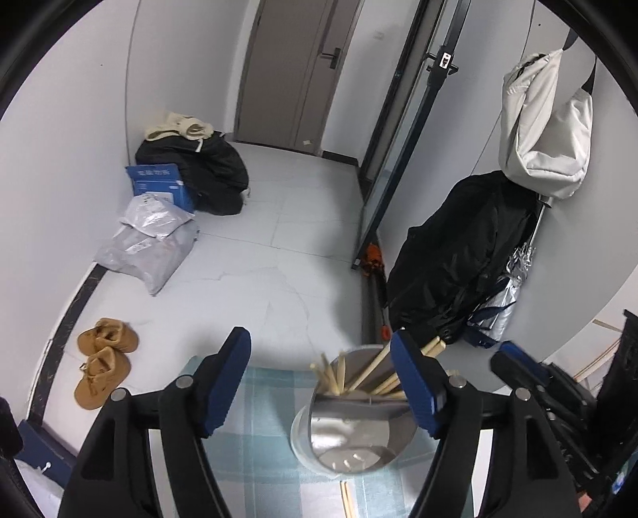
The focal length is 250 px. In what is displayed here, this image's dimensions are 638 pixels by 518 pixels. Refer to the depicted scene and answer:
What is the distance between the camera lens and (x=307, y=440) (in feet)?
0.596

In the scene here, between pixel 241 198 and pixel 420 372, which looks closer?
pixel 420 372

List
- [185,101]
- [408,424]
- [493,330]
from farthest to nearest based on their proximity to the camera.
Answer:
1. [185,101]
2. [493,330]
3. [408,424]

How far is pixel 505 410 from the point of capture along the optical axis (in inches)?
2.48

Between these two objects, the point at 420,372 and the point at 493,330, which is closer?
the point at 420,372

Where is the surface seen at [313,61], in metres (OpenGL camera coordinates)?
(-0.042, 1.812, -1.537)

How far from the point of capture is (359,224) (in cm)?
148.4

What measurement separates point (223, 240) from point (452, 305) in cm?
101.4

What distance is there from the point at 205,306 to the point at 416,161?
1.038 meters

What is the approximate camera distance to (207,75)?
1.188 metres

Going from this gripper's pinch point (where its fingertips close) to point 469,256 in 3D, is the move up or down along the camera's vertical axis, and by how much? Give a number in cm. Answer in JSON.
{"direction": "up", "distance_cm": 6.1}

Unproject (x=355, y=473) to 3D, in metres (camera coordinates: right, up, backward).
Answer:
(0.037, -0.197, -0.179)

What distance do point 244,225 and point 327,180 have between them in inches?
36.00

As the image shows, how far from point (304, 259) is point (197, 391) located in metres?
1.089

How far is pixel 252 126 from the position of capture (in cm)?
200.1

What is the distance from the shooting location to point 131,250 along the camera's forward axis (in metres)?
0.773

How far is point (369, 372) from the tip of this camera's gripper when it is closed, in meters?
0.115

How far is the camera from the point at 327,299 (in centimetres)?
102.7

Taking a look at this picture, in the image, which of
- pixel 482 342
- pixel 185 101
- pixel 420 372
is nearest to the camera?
pixel 420 372

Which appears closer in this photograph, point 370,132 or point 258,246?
point 258,246

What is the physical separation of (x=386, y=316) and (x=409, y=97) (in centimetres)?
107.0

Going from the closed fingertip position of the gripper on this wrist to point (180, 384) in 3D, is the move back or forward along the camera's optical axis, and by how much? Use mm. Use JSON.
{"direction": "back", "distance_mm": 58}

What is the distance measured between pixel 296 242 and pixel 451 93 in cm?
99.3

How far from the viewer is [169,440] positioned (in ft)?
0.161

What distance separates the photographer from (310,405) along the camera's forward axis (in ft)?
0.619

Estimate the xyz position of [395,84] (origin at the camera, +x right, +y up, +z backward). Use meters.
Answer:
(0.591, 1.442, -1.421)

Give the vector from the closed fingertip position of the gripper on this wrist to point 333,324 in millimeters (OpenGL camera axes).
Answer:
(57, -169, -815)
